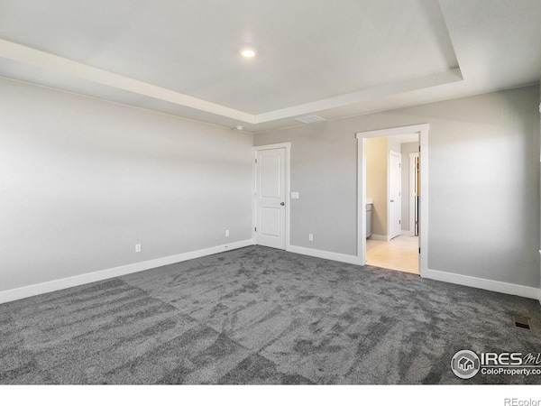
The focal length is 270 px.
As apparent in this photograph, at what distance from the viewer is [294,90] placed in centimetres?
374

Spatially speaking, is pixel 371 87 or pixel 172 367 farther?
pixel 371 87

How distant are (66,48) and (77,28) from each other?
481mm

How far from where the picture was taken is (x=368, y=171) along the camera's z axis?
6831 millimetres

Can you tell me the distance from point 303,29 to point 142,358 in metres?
2.88

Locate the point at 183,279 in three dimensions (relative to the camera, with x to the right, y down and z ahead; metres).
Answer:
(-1.20, 1.05, 3.77)

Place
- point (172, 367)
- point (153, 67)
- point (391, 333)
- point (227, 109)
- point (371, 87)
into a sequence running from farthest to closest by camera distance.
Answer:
point (227, 109), point (371, 87), point (153, 67), point (391, 333), point (172, 367)

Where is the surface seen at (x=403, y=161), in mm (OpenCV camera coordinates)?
(3604, -1112, 7363)

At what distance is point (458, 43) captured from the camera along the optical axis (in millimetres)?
2231

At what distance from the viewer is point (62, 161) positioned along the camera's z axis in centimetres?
345

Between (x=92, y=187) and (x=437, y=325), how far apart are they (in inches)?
171

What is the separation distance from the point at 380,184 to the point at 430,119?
300 cm

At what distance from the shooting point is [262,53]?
8.94 ft

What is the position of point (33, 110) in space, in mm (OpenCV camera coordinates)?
(-2765, -1080, 3219)

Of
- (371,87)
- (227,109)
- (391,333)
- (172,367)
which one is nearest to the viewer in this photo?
(172,367)

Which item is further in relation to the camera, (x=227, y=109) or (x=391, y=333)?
(x=227, y=109)

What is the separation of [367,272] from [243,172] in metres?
3.16

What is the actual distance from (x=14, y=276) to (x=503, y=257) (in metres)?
5.70

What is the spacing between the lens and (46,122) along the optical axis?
3.31 m

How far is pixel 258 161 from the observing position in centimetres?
592

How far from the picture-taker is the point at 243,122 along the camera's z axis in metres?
4.94

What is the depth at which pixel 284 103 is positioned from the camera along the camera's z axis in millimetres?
4310

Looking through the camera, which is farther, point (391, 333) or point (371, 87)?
point (371, 87)
